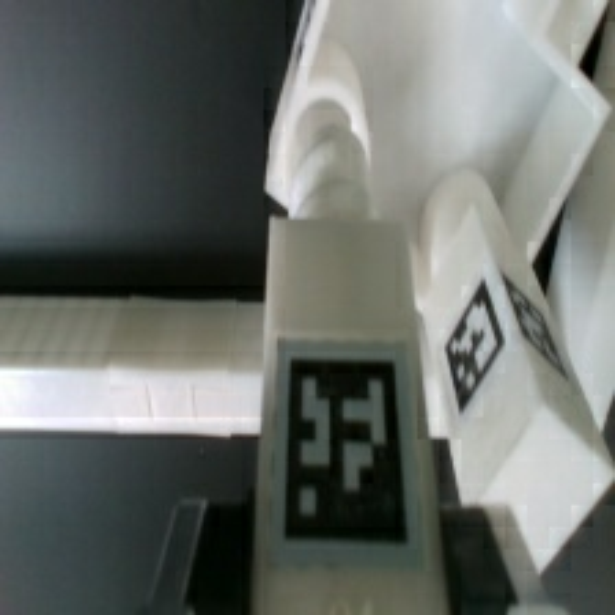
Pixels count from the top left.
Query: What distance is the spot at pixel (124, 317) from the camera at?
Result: It's 20 cm away.
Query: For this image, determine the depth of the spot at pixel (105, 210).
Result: Somewhere near 20 cm.
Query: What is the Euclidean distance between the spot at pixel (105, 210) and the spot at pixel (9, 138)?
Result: It comes to 4 cm.
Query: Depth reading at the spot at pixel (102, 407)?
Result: Looks like 19 cm.
